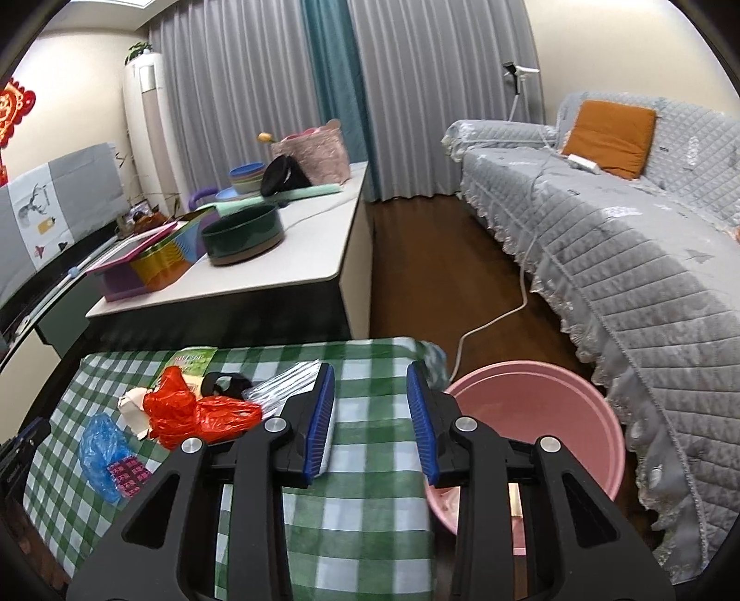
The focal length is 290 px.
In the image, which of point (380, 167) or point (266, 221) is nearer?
point (266, 221)

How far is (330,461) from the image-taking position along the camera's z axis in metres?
0.24

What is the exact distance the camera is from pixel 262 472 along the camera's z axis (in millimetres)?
53

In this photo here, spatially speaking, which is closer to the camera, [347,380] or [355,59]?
[347,380]

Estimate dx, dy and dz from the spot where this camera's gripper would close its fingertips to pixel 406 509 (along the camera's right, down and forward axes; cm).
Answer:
(2.9, 13.4, 5.8)

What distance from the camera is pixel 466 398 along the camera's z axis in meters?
0.34

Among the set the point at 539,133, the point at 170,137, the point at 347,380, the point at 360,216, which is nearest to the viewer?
the point at 347,380

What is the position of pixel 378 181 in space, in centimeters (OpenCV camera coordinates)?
(6.2, -91.8, 200.4)

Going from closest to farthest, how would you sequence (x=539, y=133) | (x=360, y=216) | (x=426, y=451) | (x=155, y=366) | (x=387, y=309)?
1. (x=426, y=451)
2. (x=155, y=366)
3. (x=360, y=216)
4. (x=387, y=309)
5. (x=539, y=133)

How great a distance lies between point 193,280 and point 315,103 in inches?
74.77

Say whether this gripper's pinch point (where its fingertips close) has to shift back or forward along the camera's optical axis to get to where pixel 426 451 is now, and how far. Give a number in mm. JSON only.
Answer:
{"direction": "back", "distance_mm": 58}

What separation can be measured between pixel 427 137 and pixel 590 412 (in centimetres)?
204.5

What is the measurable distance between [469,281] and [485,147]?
2.886ft

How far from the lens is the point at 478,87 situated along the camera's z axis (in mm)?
1538

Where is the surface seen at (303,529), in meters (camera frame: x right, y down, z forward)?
(-0.057, 0.192, 0.180)

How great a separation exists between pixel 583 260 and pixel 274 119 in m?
2.12

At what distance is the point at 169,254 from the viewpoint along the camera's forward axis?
388 millimetres

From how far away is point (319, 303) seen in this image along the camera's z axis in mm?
346

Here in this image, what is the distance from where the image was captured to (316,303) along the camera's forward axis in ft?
1.14

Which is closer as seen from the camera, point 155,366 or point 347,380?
point 347,380

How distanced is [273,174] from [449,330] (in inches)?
26.69

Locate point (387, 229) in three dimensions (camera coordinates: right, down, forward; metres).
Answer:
(0.103, -0.421, 1.597)

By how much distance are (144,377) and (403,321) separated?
0.73m

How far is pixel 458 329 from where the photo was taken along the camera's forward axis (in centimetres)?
83.0

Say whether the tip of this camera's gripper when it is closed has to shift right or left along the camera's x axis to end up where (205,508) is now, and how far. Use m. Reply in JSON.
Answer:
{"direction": "left", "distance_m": 0.040}

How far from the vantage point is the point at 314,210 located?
1.937ft

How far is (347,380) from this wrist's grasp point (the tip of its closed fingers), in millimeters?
199
